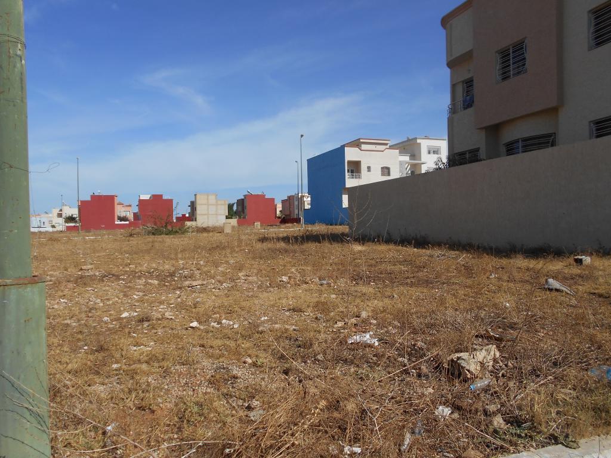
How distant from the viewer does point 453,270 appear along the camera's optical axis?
28.1ft

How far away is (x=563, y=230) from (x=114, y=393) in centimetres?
1052

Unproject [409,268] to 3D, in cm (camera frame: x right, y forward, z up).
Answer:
(219, 912, -83)

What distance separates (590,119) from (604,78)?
105 cm

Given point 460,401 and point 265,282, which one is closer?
point 460,401

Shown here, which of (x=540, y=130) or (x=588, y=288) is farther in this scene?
(x=540, y=130)

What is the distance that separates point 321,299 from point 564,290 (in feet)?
11.1

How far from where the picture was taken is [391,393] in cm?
293

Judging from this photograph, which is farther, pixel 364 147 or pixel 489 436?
pixel 364 147

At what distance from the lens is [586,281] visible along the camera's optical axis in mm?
6793

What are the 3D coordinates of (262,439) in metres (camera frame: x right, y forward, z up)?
(-0.23, 2.29, -1.11)

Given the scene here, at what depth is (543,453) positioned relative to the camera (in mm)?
2262

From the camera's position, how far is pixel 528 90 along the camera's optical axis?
43.4ft

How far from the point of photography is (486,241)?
12.7 metres

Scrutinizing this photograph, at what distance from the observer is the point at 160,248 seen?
52.3ft

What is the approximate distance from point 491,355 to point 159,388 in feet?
8.37

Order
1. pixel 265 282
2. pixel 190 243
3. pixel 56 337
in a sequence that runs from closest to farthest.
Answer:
1. pixel 56 337
2. pixel 265 282
3. pixel 190 243

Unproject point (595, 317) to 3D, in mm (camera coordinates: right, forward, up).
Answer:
(3089, 4617, -943)

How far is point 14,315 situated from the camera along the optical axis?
68.5 inches

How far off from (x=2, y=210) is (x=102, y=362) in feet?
7.96

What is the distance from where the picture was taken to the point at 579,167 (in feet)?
32.6

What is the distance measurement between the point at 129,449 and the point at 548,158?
442 inches

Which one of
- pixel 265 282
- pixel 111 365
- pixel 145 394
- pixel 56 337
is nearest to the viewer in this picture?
pixel 145 394
